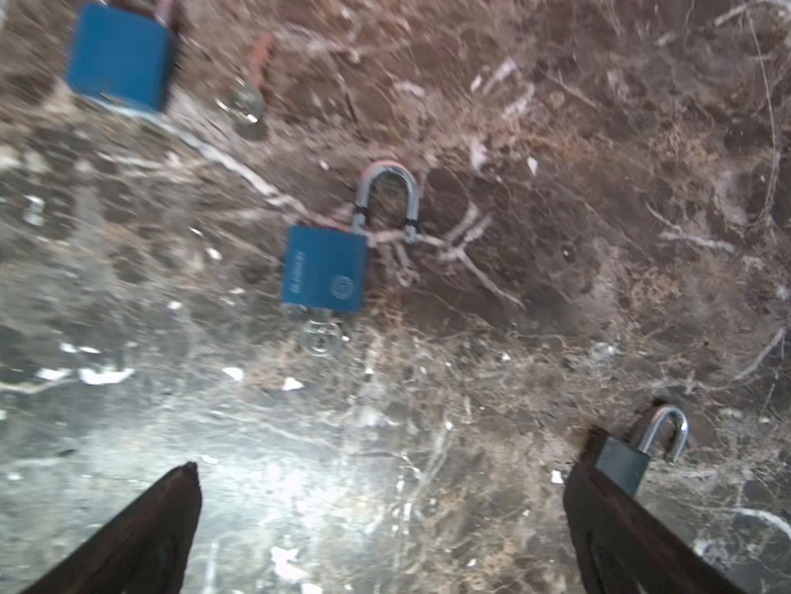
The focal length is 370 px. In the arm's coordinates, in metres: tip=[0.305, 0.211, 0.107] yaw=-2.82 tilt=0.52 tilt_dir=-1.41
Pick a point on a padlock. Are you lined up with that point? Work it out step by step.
Padlock: at (123, 43)
Going straight down, the gripper lands at: (359, 391)
Error right in the picture ≈ -0.103 m
Error up in the picture ≈ 0.148 m
Picture right, in the arm's axes = (cos(yaw), sin(yaw)) = (cos(-2.82), sin(-2.82)) = (-0.949, -0.316)
Picture up, in the arm's axes = (-sin(yaw), cos(yaw)) = (0.316, -0.949)
Move = error right × picture right + error up × picture up = -0.103 × (-0.949, -0.316) + 0.148 × (0.316, -0.949) = (0.145, -0.108) m
Goal = tip + move = (0.305, 0.211) + (0.145, -0.108) = (0.450, 0.103) m
Distance to move = √(0.145² + (-0.108)²) = 0.181 m
Lined up (within 0.02 m)? 0.181 ≥ 0.02, so no
